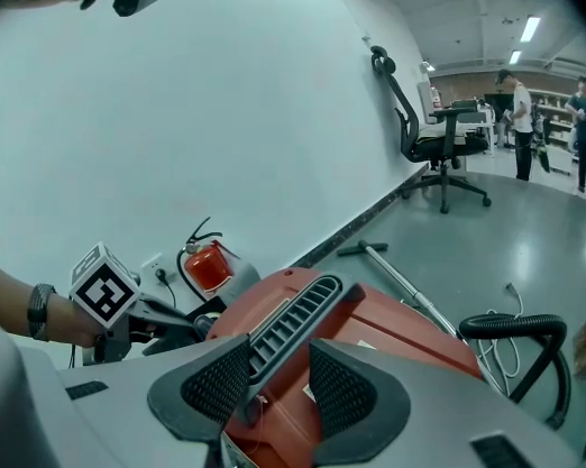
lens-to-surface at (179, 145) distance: 469 mm
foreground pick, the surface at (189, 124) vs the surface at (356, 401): the surface at (356, 401)
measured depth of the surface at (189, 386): 46 mm
